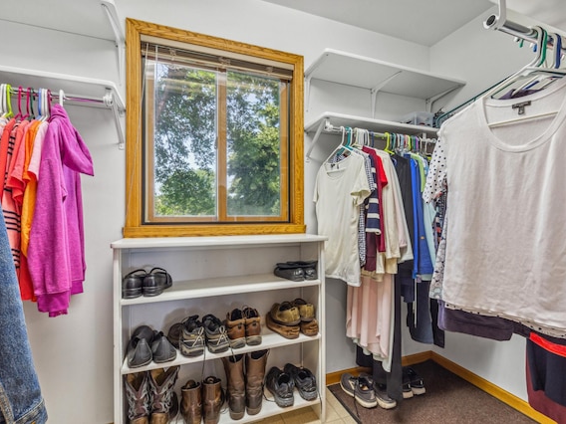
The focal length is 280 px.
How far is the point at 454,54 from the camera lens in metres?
2.03

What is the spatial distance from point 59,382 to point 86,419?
24 centimetres

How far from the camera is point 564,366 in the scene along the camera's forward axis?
88 cm

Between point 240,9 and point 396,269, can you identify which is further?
point 240,9

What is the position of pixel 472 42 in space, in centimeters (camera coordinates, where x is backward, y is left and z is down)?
(-190, -132, -118)

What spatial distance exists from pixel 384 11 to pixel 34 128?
6.79 ft

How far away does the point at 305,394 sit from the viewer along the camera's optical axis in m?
1.53

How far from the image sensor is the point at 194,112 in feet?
5.91

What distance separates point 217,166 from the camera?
1.83 m

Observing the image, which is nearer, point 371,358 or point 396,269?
point 396,269

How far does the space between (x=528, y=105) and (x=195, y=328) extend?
5.14ft

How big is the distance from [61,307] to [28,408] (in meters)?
0.92

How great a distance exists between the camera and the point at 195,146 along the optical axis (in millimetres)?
1797

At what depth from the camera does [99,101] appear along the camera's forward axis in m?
1.44

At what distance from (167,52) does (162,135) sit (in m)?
0.50

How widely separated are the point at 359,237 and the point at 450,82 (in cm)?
134

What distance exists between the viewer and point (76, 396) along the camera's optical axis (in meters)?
1.49

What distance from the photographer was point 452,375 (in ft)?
6.36

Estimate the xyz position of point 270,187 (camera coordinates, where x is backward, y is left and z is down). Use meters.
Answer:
(-1.96, 0.08, -0.17)

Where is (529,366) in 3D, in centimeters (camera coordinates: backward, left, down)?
(-98, -89, 56)
